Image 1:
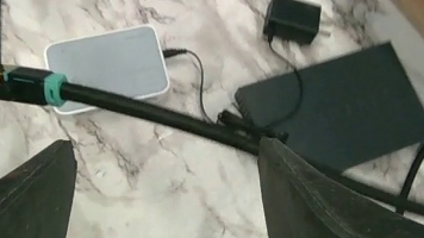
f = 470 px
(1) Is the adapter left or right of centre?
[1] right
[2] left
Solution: [1]
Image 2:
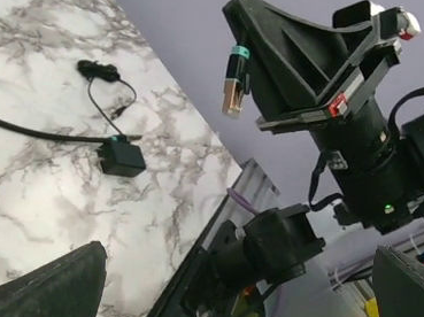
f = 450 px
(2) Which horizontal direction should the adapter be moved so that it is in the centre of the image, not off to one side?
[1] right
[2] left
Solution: [1]
